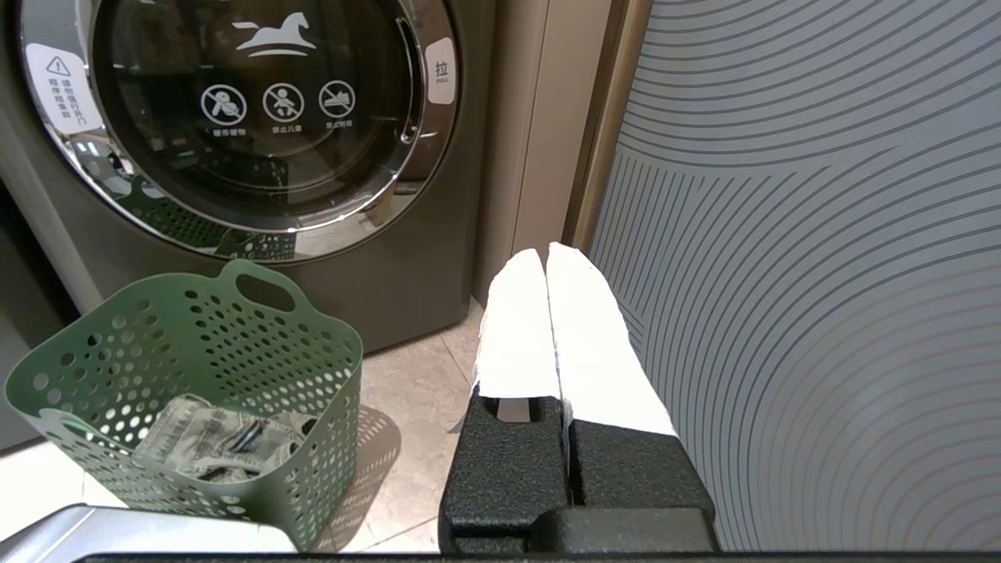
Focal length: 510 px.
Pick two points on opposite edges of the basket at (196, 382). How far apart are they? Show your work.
Physical size ≈ 45.7 cm
Endpoints: (98, 307), (343, 496)
Size in the image = √((343 − 98)² + (496 − 307)²) = 309 px
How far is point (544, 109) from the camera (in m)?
0.904
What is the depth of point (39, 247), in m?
0.736
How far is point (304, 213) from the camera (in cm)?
81.8
